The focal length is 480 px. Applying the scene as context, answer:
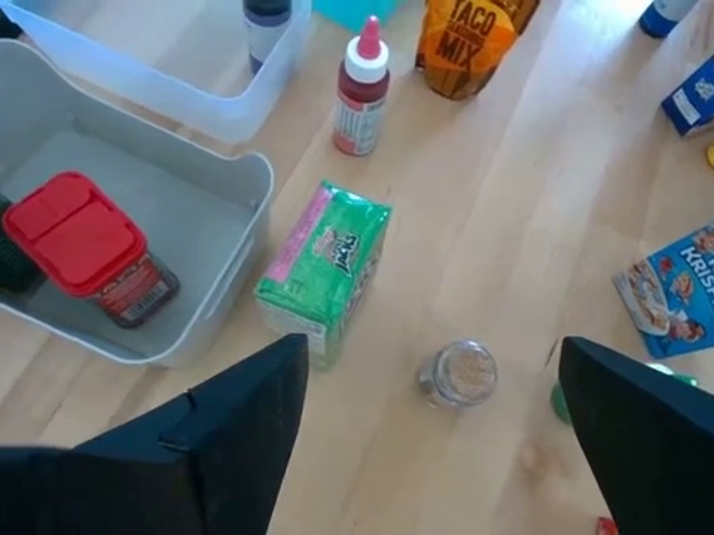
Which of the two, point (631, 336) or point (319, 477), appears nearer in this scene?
point (319, 477)

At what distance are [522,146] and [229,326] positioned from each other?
0.284m

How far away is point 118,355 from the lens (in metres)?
0.279

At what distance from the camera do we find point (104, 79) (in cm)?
37.4

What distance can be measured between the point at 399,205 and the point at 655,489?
32.1 cm

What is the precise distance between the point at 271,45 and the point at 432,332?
24.4cm

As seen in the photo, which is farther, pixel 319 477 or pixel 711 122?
pixel 711 122

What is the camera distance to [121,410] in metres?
0.312

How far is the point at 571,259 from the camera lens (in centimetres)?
38.0

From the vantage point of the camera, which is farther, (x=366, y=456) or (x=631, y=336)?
(x=631, y=336)

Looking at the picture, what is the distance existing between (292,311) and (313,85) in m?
0.253

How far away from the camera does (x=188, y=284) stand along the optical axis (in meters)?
0.340

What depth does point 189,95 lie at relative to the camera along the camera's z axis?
33.7 cm

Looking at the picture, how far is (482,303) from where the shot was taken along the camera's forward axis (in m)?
0.360

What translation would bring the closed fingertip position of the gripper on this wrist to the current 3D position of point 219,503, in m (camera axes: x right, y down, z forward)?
(-0.036, 0.012, -0.042)

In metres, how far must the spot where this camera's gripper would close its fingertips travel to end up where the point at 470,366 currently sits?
0.188

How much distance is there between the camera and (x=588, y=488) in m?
0.323

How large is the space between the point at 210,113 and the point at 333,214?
16.8 cm

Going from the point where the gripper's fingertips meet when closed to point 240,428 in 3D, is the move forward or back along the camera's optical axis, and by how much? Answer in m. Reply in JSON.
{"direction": "back", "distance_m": 0.036}

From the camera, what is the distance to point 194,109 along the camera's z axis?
0.353 meters

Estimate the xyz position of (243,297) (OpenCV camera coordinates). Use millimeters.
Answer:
(-79, 22, 345)

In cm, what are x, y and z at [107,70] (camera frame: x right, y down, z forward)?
(-17.9, -14.2, 35.8)

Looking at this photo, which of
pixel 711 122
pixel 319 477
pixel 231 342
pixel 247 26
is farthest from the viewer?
pixel 711 122

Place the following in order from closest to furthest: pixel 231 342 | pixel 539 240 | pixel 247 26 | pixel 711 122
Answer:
pixel 231 342
pixel 247 26
pixel 539 240
pixel 711 122

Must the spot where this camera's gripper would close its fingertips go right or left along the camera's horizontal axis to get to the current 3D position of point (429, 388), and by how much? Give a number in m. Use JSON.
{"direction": "right", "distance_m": 0.031}

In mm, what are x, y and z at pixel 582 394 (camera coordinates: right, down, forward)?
(45, 25, 93)

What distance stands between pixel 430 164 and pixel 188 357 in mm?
236
